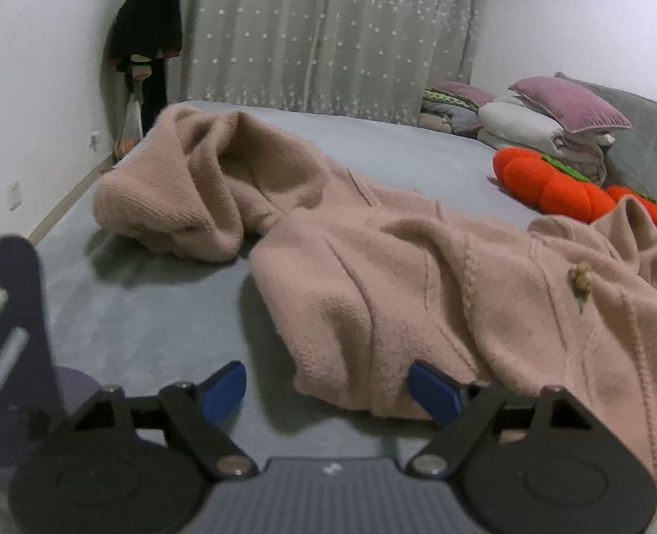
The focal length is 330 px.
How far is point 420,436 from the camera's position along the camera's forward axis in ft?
0.53

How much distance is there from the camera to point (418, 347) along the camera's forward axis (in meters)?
0.16

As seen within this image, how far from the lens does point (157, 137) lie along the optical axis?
21.9cm

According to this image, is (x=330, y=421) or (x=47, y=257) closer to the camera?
(x=330, y=421)

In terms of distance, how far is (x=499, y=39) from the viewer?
6.355 feet

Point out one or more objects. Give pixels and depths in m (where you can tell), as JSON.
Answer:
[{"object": "dark slotted stand", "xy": [1, 330]}, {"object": "pink knitted cardigan", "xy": [414, 267], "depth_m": 0.189}, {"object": "grey bed", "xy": [146, 320], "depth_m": 0.189}]

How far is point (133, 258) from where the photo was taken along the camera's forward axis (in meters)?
0.24

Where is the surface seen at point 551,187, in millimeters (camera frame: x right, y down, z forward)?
(476, -179, 578)

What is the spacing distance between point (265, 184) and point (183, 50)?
2.16 m

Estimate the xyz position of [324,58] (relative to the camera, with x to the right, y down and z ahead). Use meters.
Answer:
(-0.029, -1.445, 1.964)

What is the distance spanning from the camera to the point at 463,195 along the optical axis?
577 mm

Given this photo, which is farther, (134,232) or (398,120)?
(398,120)

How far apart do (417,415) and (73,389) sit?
0.19 metres

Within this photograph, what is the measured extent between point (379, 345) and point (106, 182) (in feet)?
0.70

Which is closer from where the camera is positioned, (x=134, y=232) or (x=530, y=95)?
(x=134, y=232)

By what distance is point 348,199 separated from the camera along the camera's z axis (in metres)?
0.34

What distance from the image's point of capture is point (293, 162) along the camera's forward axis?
0.926 feet

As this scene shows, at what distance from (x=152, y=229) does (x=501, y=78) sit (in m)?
2.78
